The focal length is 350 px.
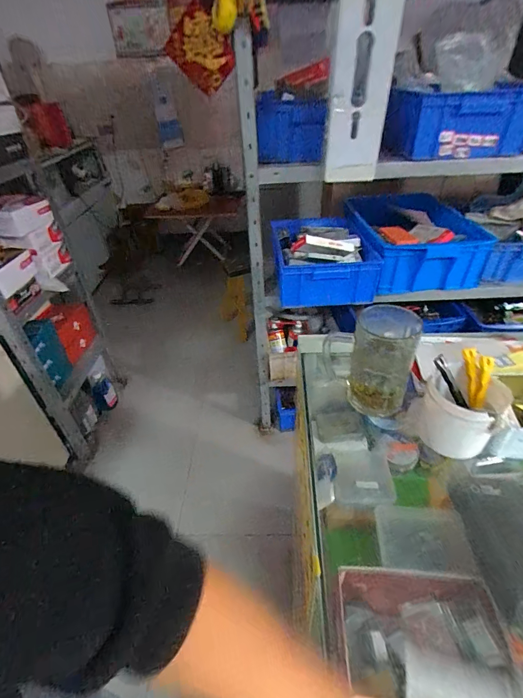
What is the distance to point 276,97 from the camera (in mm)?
920

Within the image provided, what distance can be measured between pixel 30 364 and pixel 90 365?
12.40 inches

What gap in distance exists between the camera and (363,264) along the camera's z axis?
1.030m

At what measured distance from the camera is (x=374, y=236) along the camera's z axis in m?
1.226

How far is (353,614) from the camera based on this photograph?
537 millimetres

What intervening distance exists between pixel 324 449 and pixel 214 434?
1.150 metres

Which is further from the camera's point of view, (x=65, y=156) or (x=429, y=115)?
(x=65, y=156)

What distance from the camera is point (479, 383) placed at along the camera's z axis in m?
0.429

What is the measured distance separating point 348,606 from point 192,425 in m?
1.352

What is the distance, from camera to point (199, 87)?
215.7cm

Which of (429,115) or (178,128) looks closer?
(429,115)

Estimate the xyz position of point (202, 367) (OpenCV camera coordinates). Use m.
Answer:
(-0.331, 0.101, 1.970)

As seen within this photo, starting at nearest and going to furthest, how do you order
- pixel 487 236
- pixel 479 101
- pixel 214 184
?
pixel 479 101 → pixel 487 236 → pixel 214 184

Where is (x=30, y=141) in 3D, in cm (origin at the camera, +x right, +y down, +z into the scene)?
(-134.6, -121.1, 206.4)

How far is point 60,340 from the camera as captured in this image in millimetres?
1389

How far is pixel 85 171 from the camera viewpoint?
93.90 inches

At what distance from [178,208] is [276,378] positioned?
1835mm

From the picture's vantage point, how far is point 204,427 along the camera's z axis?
179.7cm

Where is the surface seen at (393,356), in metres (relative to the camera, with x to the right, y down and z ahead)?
(0.176, 0.010, 0.472)

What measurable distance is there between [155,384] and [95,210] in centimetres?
141.2

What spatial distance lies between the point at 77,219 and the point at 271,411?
2.023 m

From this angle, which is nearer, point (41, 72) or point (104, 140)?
point (41, 72)

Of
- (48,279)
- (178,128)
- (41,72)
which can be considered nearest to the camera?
(48,279)
